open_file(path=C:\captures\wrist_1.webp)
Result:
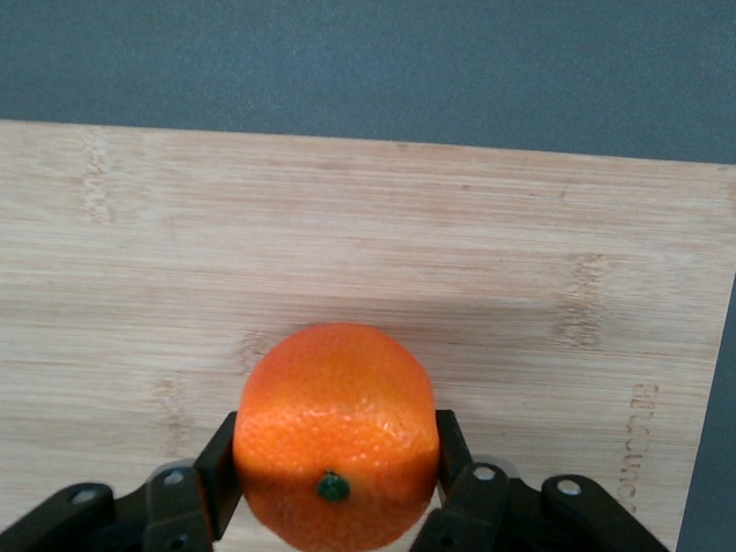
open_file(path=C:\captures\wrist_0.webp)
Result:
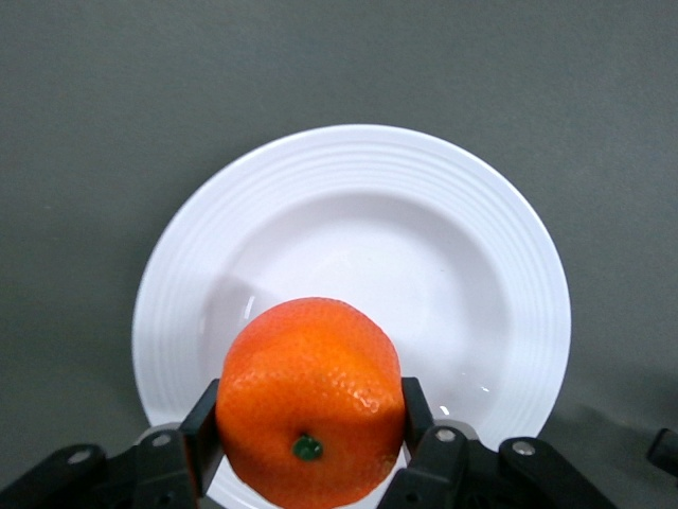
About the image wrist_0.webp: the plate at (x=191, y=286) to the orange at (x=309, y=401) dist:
106 mm.
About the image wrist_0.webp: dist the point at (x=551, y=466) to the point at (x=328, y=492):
66 mm.
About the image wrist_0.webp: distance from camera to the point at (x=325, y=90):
217 mm.
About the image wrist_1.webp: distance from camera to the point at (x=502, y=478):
109 mm.
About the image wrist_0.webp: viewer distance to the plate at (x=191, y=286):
200 mm.
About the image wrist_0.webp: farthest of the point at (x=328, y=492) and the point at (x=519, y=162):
The point at (x=519, y=162).
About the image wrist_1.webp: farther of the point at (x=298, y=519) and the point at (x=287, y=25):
The point at (x=287, y=25).
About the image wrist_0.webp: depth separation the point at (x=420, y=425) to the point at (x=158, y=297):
73 mm.
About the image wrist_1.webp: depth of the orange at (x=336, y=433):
118 mm.
